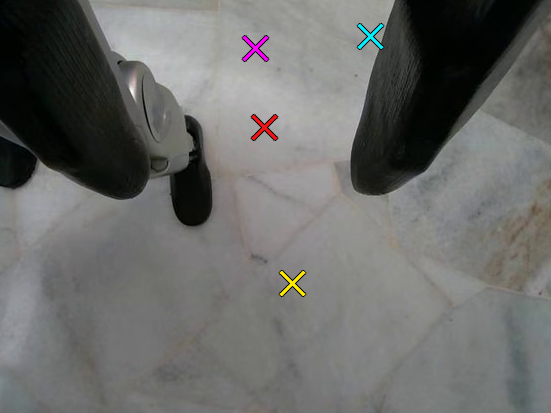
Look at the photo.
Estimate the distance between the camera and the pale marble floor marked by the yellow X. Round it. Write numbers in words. twenty-six inches
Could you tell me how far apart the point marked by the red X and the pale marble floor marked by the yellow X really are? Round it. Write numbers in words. twelve inches
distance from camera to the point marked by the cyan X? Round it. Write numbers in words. twenty-eight inches
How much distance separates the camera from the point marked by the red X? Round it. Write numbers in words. twenty-six inches
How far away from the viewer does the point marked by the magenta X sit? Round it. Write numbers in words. twenty-seven inches
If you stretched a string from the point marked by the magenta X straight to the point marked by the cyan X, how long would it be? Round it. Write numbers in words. nine inches
